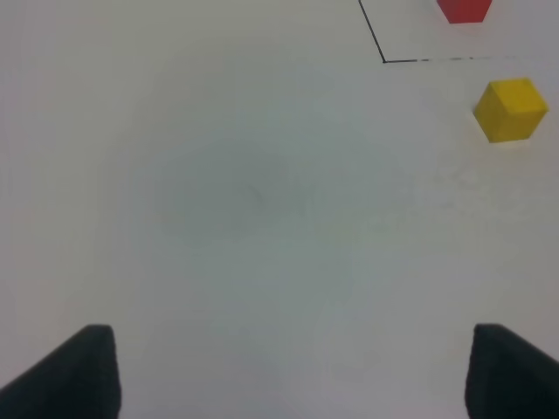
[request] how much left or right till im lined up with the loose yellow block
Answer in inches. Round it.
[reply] 7 in to the right
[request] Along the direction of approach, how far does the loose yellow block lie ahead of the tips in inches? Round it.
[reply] 13 in
